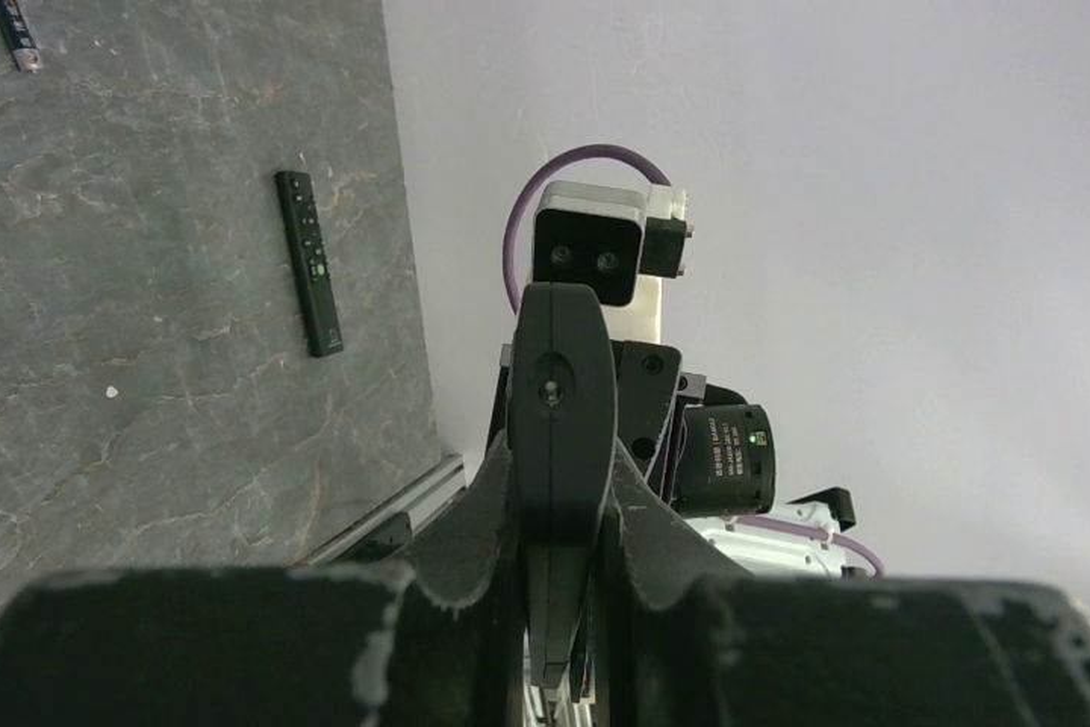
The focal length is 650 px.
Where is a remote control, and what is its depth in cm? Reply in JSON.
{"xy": [309, 265], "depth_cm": 53.1}
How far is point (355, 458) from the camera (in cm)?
59.7
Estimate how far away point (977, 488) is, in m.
0.787
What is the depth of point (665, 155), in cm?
79.3
